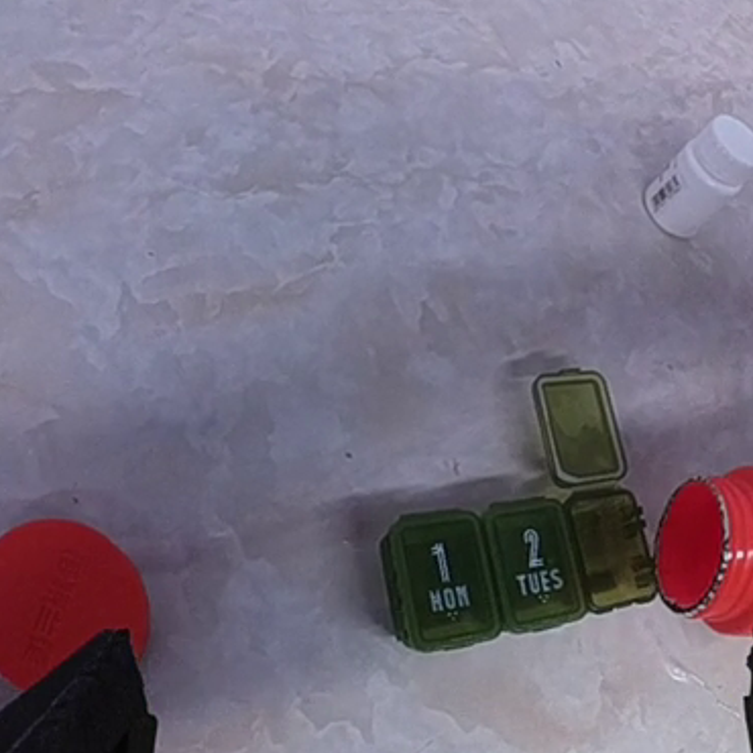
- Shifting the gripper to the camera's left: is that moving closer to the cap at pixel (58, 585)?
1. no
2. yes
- 2
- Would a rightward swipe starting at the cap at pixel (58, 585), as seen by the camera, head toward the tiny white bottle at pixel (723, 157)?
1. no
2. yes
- 2
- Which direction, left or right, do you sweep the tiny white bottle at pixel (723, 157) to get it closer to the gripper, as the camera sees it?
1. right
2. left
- 2
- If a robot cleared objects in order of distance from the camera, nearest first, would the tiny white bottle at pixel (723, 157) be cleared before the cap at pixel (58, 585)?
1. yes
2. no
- 2
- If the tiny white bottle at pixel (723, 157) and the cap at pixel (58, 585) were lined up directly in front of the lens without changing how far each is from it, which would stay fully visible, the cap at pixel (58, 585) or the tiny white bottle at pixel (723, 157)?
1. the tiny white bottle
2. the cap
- 2
